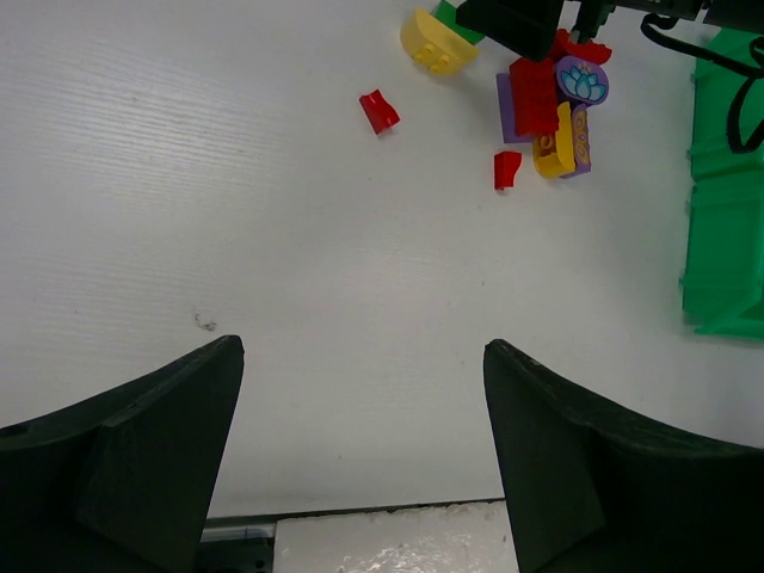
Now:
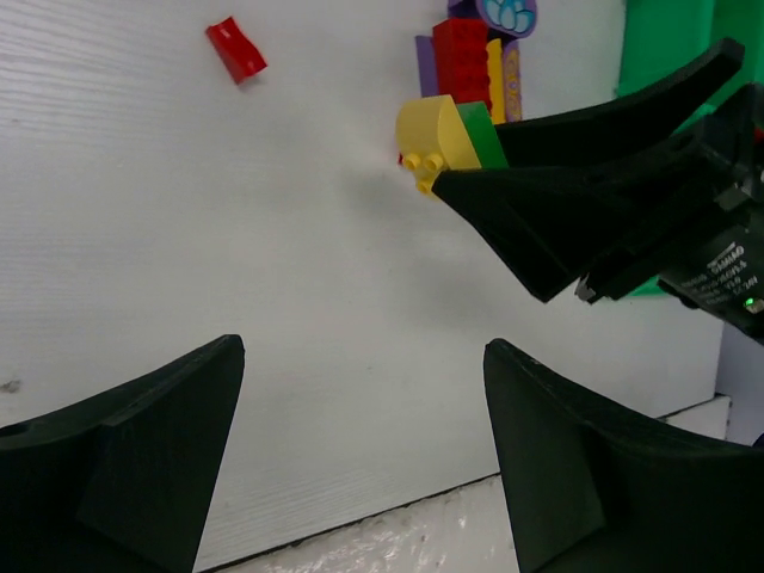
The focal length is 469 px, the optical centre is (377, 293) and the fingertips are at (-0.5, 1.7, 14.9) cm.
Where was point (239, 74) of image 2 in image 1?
[379, 127]
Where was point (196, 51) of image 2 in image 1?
[351, 114]
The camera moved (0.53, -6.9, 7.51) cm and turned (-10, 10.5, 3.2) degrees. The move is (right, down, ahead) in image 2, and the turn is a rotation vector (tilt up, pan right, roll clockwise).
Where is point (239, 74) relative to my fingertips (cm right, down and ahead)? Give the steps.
Match in image 1: (379, 127)
Lens distortion: small
Without the rotation = (379, 127) rotated by (10, -10.5, -3.2) degrees = (276, 26)
Parallax in y = 26 - 74 = -48 px
Pixels from centre = 26 - 293 = -267 px
Depth = (focal length · move down - pixels from centre · move ahead) / parallax = (469 · (-6.9) - (-267) · 7.51) / (-48) = (-3236.1 - (-2005.17)) / (-48) = -1230.93 / (-48) = 25.6 cm
Right of the camera ≈ -7.6 cm
Down from the camera ≈ -12.1 cm
Offset = (right, down, depth) - fingertips = (-7.6, -12.1, 25.6) - (-0.5, 1.7, 14.9) = (-7.1, -13.8, 10.7) cm
Between the fingers? no
